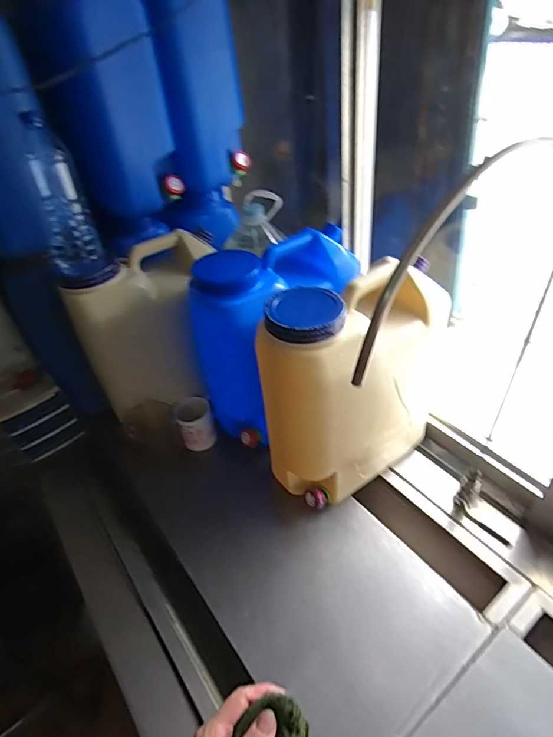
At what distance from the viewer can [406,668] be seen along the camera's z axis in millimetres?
648

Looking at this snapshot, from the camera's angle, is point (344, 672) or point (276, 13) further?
point (276, 13)

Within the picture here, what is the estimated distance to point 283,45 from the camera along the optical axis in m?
1.316

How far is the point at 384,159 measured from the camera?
116.8 centimetres

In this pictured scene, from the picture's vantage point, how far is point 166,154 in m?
0.937

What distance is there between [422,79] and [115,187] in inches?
29.98

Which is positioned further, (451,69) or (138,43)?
(451,69)

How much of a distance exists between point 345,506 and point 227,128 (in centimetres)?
85.2

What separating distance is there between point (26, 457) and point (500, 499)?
106.5 centimetres

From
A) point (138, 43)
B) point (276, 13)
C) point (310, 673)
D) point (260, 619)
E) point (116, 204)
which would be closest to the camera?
point (310, 673)

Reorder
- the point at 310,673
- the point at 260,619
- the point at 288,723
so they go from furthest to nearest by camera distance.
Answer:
the point at 260,619 > the point at 310,673 > the point at 288,723

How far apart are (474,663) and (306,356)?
519mm

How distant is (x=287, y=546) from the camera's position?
83.0 centimetres

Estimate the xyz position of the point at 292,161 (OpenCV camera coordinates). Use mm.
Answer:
(53, -706, 1487)

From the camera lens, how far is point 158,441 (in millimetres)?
1006

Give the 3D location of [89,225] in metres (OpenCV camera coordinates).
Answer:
(-0.327, -0.250, 0.761)

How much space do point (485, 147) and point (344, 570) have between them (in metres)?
1.042

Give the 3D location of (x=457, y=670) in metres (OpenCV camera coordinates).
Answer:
(0.265, 0.444, 0.640)

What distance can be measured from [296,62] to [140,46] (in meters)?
0.735

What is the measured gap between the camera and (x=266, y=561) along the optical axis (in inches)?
31.90

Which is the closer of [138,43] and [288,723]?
[288,723]

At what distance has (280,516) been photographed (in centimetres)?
88.7

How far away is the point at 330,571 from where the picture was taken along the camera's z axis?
775 millimetres
